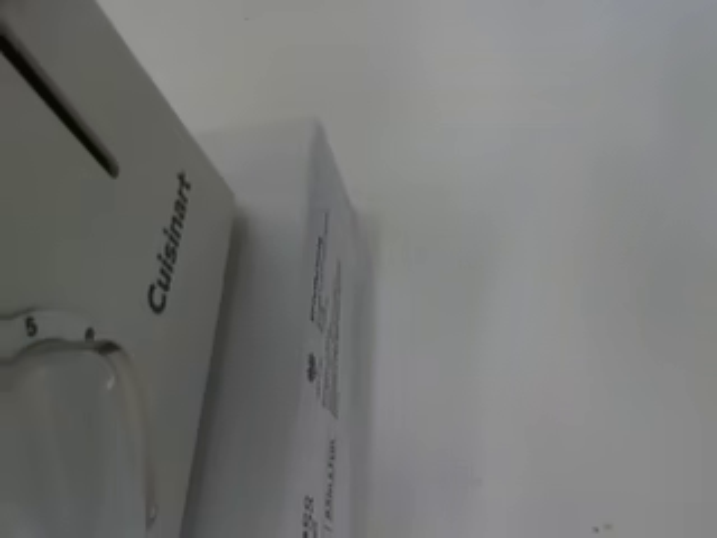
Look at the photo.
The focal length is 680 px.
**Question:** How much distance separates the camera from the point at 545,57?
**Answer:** Roughly 239 millimetres.

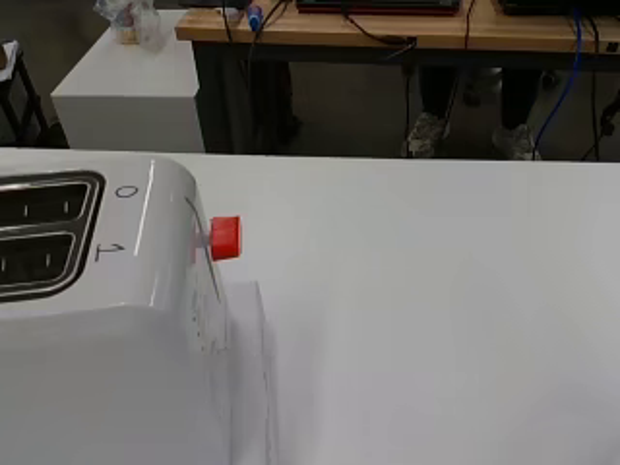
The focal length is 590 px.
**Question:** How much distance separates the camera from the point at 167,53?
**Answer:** Roughly 1642 millimetres.

